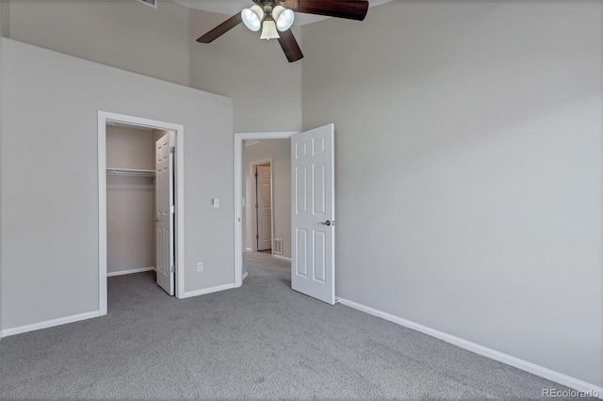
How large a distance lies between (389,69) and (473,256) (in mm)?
1844

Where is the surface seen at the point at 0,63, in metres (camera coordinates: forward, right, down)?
(2.53, -2.49, -1.13)

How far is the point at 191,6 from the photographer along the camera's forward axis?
13.3 feet

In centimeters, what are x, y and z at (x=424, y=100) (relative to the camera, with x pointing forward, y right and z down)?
(263, 106, -87)

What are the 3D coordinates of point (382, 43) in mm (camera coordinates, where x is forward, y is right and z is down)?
(2984, 787, -1534)

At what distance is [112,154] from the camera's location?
15.1 feet

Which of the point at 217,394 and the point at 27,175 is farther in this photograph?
the point at 27,175

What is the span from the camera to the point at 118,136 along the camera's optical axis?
464 cm

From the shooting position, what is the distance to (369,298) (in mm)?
3107

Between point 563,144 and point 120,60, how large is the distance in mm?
4507

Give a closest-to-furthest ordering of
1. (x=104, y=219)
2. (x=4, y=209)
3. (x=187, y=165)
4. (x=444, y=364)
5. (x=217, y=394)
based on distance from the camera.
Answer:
(x=217, y=394) → (x=444, y=364) → (x=4, y=209) → (x=104, y=219) → (x=187, y=165)

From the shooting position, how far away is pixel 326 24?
3.56 m

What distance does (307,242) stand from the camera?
3621mm

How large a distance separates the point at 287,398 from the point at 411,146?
7.12 ft

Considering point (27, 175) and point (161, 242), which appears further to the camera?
point (161, 242)

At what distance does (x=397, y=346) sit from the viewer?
2381 millimetres

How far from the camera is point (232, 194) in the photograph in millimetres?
3945

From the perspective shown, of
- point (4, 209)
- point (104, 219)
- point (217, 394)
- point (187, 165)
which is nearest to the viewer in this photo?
point (217, 394)

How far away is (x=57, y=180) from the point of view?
9.14 ft

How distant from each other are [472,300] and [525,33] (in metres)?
1.93

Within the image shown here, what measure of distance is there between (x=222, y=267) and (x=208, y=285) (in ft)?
0.88

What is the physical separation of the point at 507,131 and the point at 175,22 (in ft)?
13.5

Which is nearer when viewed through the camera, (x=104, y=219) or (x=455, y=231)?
(x=455, y=231)
